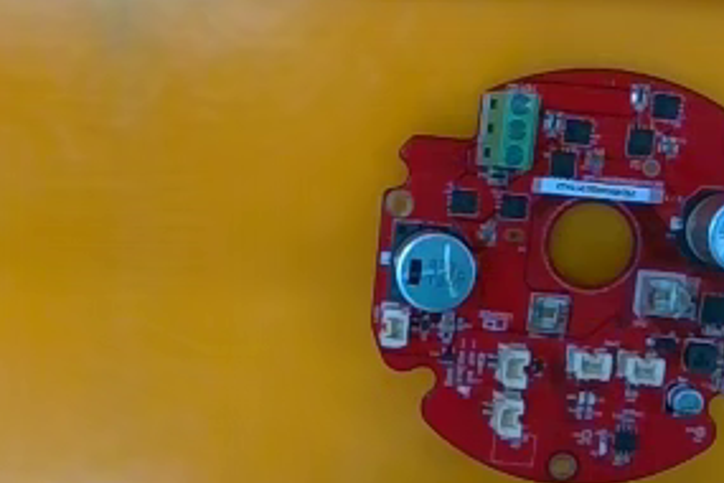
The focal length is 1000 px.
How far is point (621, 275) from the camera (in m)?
0.216
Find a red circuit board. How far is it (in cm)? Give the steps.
Position in the image: (654, 156)
Opposite edges: (565, 480), (610, 71)
Size in pixels = √((610 - 565)² + (480 - 71)²) = 411 px
Physical size ≈ 9.0 cm
Depth = focal length · physical size / size in pixels = 1000 · 9.0 / 411 = 21.9 cm
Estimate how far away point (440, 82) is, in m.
0.214
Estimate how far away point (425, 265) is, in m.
0.201
